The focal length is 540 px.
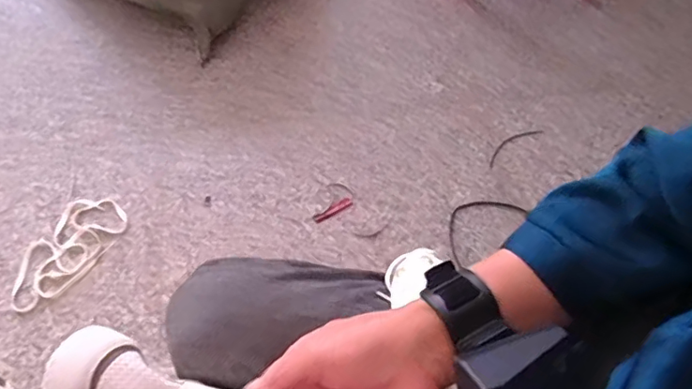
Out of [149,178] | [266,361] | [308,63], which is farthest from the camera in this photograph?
[308,63]

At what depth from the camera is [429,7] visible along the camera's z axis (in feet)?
3.705

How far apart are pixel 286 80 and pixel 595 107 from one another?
0.600m

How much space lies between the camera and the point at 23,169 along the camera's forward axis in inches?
38.39

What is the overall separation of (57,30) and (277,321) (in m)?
0.974

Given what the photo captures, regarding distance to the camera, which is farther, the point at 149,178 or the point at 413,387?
the point at 149,178

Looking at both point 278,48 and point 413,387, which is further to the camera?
point 278,48

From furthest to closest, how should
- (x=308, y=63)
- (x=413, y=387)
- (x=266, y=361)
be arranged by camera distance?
(x=308, y=63) > (x=266, y=361) > (x=413, y=387)

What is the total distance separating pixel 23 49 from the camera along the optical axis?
109.1 cm

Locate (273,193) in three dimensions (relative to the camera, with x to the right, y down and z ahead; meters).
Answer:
(-0.126, -0.001, 0.956)

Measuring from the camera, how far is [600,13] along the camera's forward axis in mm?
1134

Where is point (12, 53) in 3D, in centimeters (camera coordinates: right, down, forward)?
(-64.2, -27.1, 108.8)

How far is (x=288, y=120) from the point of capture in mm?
1019

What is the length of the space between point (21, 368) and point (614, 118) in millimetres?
1103

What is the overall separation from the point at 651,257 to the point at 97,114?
3.192 ft

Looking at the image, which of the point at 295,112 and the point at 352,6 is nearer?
the point at 295,112

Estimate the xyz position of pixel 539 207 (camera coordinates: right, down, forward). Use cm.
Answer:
(12.7, 0.9, 35.0)

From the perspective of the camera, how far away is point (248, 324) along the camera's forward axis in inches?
15.96

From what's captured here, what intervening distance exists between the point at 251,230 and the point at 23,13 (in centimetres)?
67.0

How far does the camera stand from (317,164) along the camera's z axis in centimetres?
98.0

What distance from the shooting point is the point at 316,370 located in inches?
12.69

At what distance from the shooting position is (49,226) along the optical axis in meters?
0.933

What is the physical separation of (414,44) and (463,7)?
0.142m
